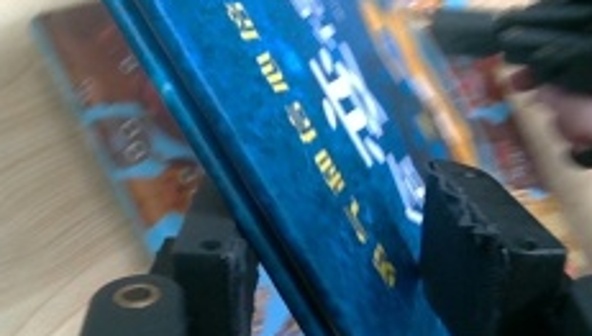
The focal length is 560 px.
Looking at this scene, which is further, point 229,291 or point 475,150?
point 475,150

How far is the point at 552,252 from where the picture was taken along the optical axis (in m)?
0.075

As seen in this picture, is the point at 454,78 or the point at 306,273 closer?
the point at 306,273

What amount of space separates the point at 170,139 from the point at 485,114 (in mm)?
216

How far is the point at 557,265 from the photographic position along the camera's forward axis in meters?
0.075

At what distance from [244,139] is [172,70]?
0.59 inches

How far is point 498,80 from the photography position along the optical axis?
382mm

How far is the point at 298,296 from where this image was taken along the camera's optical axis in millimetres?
86

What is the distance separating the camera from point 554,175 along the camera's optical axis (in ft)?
1.391

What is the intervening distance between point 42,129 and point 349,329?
0.195 metres

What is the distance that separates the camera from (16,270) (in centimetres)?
21.7

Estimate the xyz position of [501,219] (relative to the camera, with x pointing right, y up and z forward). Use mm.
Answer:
(31, -8, 85)

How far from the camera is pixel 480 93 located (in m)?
0.368

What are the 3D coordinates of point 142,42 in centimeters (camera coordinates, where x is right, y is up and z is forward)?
(-2.3, 1.9, 8.4)

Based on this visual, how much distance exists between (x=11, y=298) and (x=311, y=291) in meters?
0.175

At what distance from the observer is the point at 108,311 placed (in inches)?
2.67

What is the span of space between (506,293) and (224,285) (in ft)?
0.129

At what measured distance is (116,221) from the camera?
0.243m

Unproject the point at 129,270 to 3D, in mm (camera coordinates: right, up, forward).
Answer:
(-73, -45, 241)

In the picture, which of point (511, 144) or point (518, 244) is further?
point (511, 144)
